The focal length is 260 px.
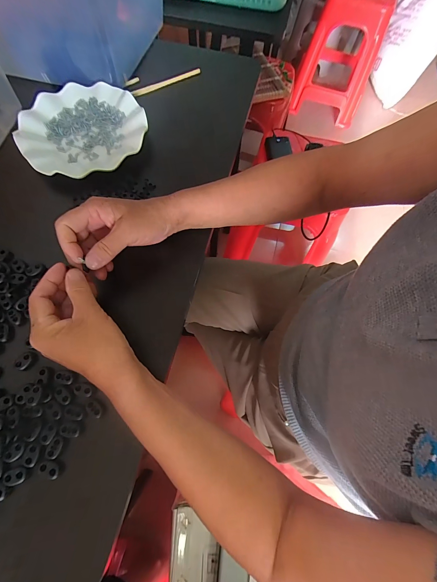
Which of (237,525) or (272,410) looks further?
(272,410)

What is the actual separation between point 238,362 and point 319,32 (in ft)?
5.38

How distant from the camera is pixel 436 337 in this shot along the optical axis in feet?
0.61

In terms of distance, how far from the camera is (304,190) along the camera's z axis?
33.6cm

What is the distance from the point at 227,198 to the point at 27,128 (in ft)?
1.10

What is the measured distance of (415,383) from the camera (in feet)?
0.59

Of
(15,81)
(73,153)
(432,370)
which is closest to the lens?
(432,370)

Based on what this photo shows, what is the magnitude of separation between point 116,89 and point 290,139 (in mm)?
556

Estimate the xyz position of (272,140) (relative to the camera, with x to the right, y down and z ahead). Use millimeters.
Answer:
(161, -453, 791)

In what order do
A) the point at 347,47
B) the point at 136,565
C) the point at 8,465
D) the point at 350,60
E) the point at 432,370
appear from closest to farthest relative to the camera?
the point at 432,370 → the point at 8,465 → the point at 136,565 → the point at 350,60 → the point at 347,47

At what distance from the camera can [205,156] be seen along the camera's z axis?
460 mm

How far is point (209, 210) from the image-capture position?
31.9cm

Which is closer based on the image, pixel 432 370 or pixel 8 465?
pixel 432 370

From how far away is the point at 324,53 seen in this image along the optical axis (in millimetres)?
1481

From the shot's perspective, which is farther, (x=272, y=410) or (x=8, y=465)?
(x=272, y=410)

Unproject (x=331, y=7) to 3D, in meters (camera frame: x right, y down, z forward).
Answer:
(0.506, -1.277, 1.200)

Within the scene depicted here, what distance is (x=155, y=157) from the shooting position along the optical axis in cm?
43.1

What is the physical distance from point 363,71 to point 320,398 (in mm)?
1808

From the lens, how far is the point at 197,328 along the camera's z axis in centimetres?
50.0

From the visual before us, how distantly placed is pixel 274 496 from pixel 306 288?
0.30 meters

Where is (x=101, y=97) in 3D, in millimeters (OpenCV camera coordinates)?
(-191, -315, 427)

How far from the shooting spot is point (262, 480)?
0.23 m

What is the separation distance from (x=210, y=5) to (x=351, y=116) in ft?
4.39
